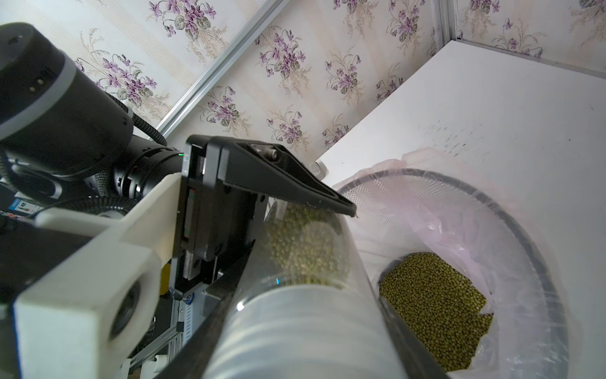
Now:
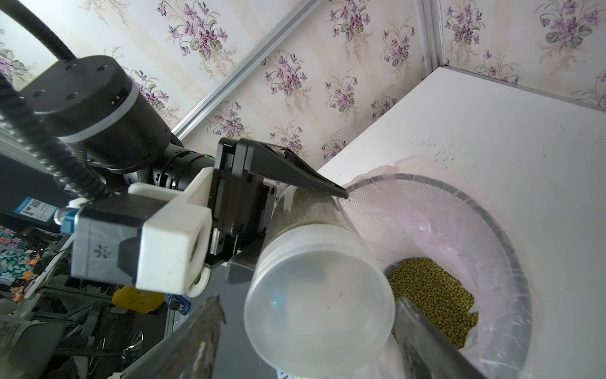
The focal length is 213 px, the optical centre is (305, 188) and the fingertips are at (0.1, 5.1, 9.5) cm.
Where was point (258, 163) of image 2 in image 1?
[236, 171]
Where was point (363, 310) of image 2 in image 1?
out of view
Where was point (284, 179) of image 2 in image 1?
[271, 193]
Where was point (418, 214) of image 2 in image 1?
[427, 213]
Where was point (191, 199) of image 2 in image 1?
[133, 230]
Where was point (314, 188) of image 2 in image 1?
[311, 204]
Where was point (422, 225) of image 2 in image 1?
[431, 225]
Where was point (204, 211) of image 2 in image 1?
[143, 255]
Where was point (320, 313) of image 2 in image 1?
out of view
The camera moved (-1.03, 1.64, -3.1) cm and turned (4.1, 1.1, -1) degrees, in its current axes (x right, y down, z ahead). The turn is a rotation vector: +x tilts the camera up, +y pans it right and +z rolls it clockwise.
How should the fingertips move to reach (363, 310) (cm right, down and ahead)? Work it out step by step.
Match in image 1: out of view, so can't triangulate
Depth by eye ≈ 8.9 cm
Right of the camera ≈ 2.4 cm
Down from the camera ≈ 4.8 cm
Offset = (right, down, depth) − fingertips = (2.4, 4.8, 8.9) − (0.1, 5.1, 9.5) = (2.3, -0.3, -0.6) cm
Between the fingers? maybe
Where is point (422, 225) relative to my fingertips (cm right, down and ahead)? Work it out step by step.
Match in image 1: (431, 225)
Lens distortion: small
Corrected for the turn = (431, 225) rotated by (-4.1, -1.1, 1) degrees = (427, 243)
Shift in y = 243 − 225 = 18 px
Pixels from centre = 243 − 188 = 55 px
Depth = (focal length × move down − pixels from centre × move ahead) / shift = (213 × 1.64 − 55 × (-3.1)) / 18 = (349.32 − (-170.5)) / 18 = 519.82 / 18 = 28.9 cm
Right of the camera ≈ 16.0 cm
Down from the camera ≈ 4.8 cm
Offset = (right, down, depth) − fingertips = (16.0, 4.8, 28.9) − (0.1, 5.1, 9.5) = (15.9, -0.3, 19.4) cm
Between the fingers? no
